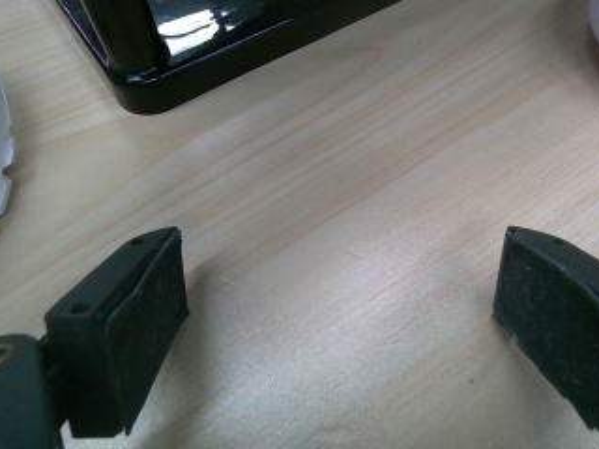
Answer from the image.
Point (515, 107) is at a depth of 13.6 cm.
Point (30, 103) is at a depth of 13.7 cm.
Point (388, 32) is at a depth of 15.4 cm.
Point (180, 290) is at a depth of 9.0 cm.
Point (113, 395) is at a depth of 6.0 cm.
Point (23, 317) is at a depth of 10.2 cm.
